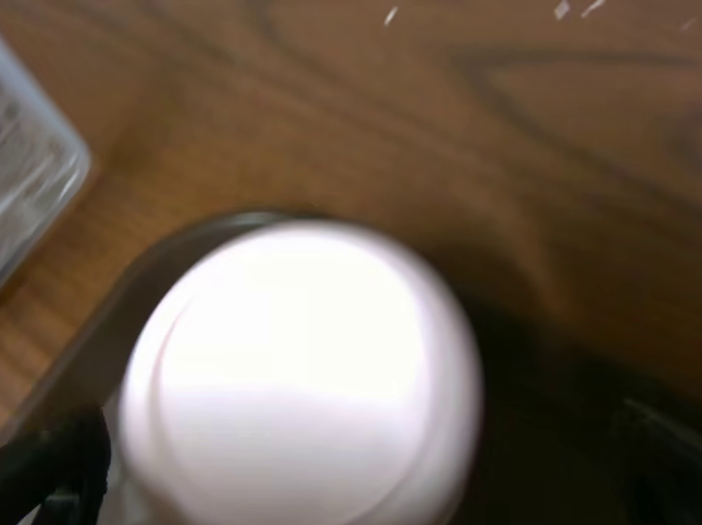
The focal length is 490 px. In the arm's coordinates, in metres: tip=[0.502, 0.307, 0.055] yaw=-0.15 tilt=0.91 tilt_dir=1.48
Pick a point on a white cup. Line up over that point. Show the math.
White cup: pixel (292, 373)
Where the gripper would land: (361, 445)
Error right in the picture ≈ -0.008 m
Error up in the picture ≈ 0.008 m
Picture right, in the arm's axes = (cos(yaw), sin(yaw)) = (cos(-0.15), sin(-0.15)) = (0.989, -0.149)
Picture up, in the arm's axes = (-sin(yaw), cos(yaw)) = (0.149, 0.989)
Move = error right × picture right + error up × picture up = -0.008 × (0.989, -0.149) + 0.008 × (0.149, 0.989) = (-0.007, 0.009) m
New position = tip + move = (0.502, 0.307) + (-0.007, 0.009) = (0.495, 0.316) m
Distance to move = √((-0.007)² + 0.009²) = 0.011 m
Lined up already (within 0.02 m)? 0.011 < 0.02, so yes
